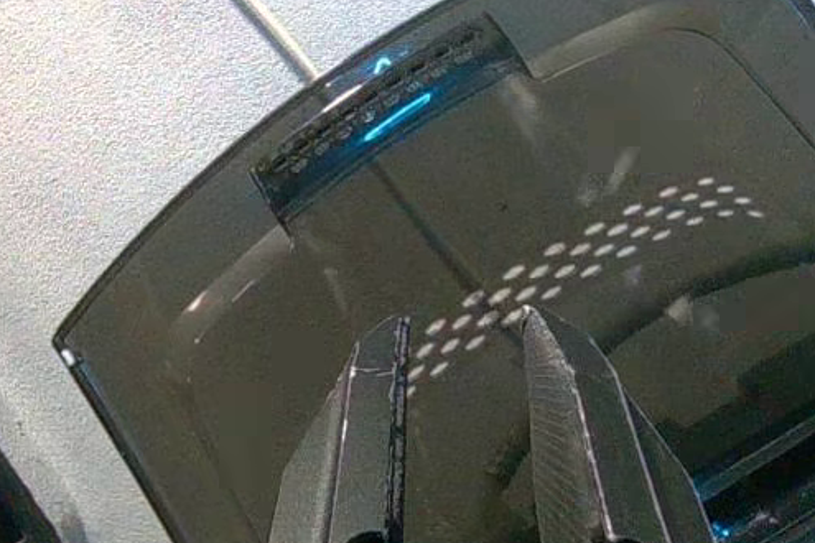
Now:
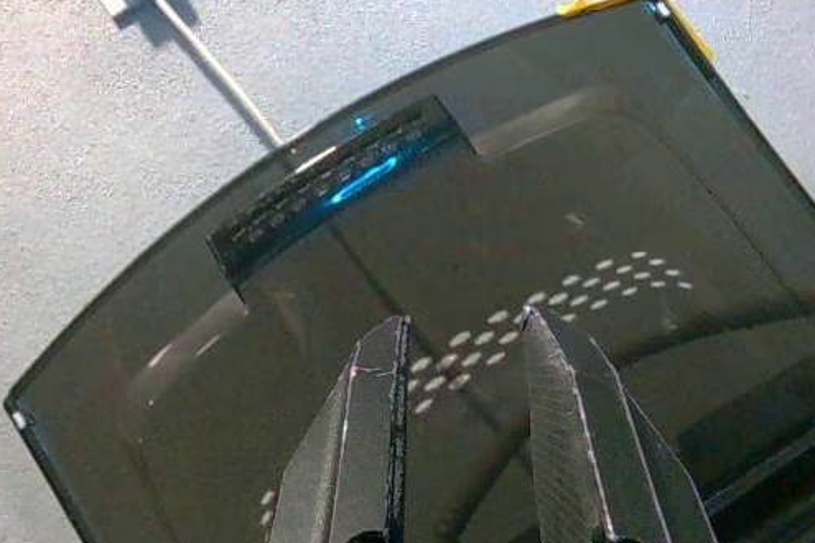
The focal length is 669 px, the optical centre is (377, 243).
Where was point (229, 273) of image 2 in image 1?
[275, 206]
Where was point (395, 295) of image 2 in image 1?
[439, 232]
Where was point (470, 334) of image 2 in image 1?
[524, 268]
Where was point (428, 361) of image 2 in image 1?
[481, 295]
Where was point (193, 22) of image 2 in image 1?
out of view
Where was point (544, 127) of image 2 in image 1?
[603, 47]
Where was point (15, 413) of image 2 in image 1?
[64, 351]
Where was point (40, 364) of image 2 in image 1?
[85, 303]
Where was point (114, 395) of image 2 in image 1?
[159, 333]
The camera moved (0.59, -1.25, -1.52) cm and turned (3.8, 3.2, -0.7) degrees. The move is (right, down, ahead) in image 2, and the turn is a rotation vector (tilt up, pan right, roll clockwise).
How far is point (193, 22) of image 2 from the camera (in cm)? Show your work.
In image 1: out of view, so can't triangulate
Estimated depth ≈ 59.6 cm
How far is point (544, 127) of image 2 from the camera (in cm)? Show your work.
In image 1: (603, 47)
Lens distortion: small
Corrected for the turn = (603, 47) rotated by (-3.8, -3.2, 0.7) degrees = (561, 100)
Shift in y = 100 - 127 = -27 px
Pixels from centre = 100 - 243 = -143 px
Depth = (focal length · move down - pixels from centre · move ahead) / shift = (669 · (-1.25) - (-143) · (-1.52)) / (-27) = (-836.25 - 217.36) / (-27) = -1053.61 / (-27) = 39.0 cm
